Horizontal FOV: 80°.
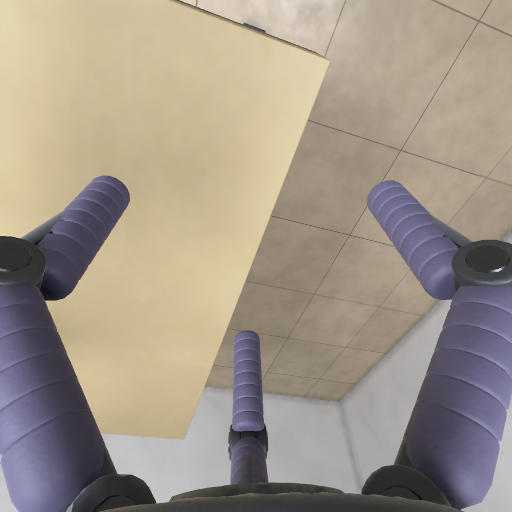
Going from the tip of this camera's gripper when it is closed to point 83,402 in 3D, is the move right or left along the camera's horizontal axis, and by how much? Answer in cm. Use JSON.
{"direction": "left", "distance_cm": 2.9}

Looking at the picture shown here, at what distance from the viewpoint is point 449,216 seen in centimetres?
138.6

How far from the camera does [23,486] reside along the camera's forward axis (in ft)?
0.148

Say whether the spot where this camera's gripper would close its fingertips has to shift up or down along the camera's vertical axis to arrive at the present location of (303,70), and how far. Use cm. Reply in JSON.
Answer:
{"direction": "up", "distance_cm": 18.9}

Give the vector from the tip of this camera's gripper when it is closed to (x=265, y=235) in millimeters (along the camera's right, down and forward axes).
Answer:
(48, -95, 1288)

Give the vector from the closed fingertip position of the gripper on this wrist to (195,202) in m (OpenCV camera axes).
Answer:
(-0.077, -0.070, 0.270)

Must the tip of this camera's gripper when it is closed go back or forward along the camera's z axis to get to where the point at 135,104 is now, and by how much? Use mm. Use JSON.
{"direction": "forward", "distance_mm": 193}

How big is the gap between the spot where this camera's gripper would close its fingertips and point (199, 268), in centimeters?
35.5

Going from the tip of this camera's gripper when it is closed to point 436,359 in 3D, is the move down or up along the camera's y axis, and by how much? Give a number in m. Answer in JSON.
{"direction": "down", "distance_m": 0.022}

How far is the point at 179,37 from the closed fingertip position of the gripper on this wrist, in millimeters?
270

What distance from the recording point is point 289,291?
1.663 metres

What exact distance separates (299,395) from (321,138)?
203.2cm

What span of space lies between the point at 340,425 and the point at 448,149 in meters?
2.110

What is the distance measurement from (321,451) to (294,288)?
1.362m

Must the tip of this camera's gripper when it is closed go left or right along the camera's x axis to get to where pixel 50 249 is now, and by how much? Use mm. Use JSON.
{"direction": "left", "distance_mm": 46}

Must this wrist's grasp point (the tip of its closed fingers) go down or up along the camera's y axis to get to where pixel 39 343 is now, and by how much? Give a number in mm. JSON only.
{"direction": "down", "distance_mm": 17}

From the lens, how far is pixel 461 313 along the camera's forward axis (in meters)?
0.065

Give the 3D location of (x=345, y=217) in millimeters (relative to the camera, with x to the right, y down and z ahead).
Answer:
(407, -175, 1370)

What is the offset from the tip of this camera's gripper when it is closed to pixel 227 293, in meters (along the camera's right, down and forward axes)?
(-0.045, 0.065, 0.381)

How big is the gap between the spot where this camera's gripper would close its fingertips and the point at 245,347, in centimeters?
5.3
